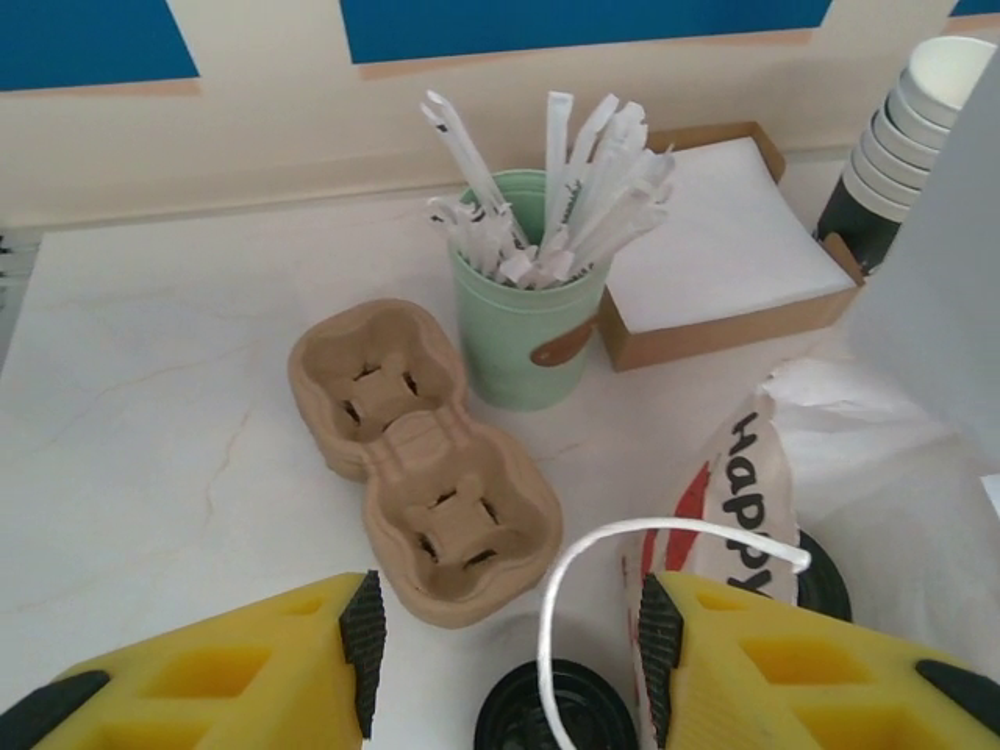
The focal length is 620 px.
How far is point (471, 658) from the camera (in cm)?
40.3
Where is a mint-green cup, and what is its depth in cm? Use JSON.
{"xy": [525, 339], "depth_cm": 40.5}
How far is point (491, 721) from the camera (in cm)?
33.9
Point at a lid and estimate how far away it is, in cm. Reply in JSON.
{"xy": [511, 722], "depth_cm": 34.2}
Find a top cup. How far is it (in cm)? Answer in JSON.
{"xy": [939, 78], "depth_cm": 42.6}
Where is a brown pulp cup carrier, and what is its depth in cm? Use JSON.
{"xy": [463, 516], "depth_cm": 39.8}
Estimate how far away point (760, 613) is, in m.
0.075
